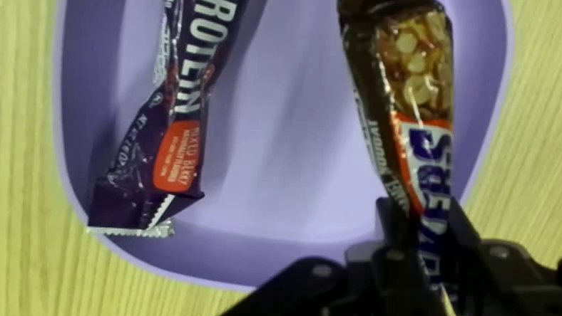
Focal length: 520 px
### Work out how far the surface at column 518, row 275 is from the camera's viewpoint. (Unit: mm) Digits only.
114

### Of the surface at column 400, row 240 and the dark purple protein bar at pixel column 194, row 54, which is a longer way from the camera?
dark purple protein bar at pixel column 194, row 54

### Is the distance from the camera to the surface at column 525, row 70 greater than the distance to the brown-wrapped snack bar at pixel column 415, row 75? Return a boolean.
true

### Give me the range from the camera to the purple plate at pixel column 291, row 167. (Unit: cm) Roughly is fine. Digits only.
27

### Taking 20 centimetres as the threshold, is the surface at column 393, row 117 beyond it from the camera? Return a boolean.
false

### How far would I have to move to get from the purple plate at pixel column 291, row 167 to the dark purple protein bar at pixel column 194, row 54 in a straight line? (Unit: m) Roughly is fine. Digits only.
0.08

